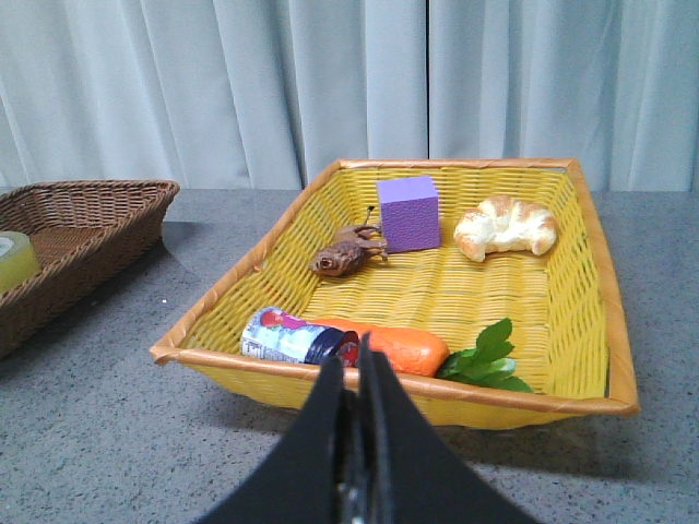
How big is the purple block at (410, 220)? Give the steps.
Physical span ≈ 7.8 cm
Opposite edges: (405, 178), (414, 249)
Apparent span = sqrt((414 - 405)^2 + (249 - 178)^2) = 72 px
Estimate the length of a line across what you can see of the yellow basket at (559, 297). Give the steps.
Physical span ≈ 29.7 cm
Opposite edges: (203, 297), (619, 292)
Apparent span = sqrt((619 - 203)^2 + (297 - 292)^2) = 416 px
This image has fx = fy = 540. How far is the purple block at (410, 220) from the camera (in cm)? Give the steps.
Depth = focal length * physical span / apparent span = 540 * 7.8 / 72 = 58.5 cm
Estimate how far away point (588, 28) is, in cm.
64.2
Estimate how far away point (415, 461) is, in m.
0.074
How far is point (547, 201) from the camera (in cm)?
58.7
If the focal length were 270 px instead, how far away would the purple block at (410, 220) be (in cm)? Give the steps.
Depth = focal length * physical span / apparent span = 270 * 7.8 / 72 = 29.2 cm
